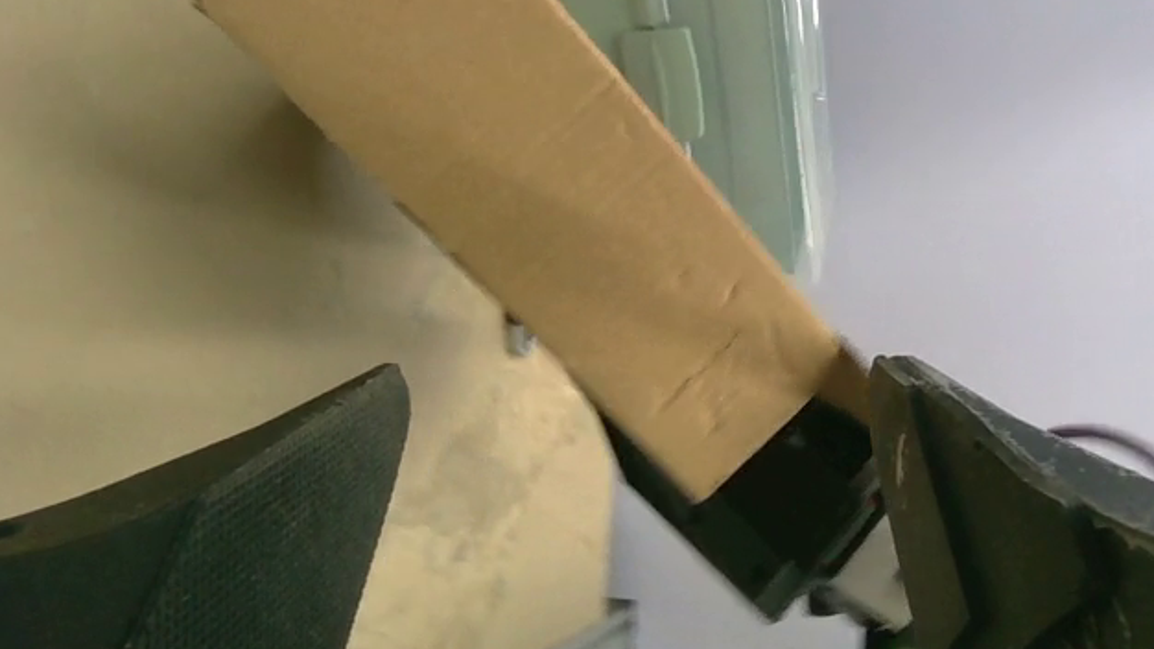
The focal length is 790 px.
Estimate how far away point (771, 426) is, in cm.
23.2
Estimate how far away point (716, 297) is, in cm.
22.2
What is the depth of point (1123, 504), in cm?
8.0
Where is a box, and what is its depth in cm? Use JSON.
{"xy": [410, 32], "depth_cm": 19.6}
